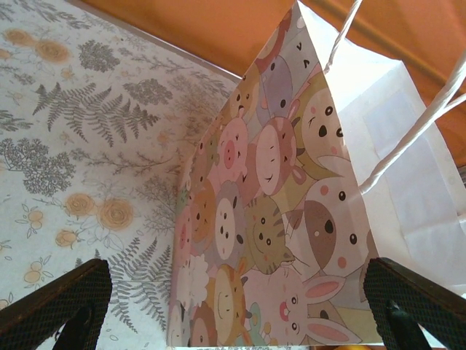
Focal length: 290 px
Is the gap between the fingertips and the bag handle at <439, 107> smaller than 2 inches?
no
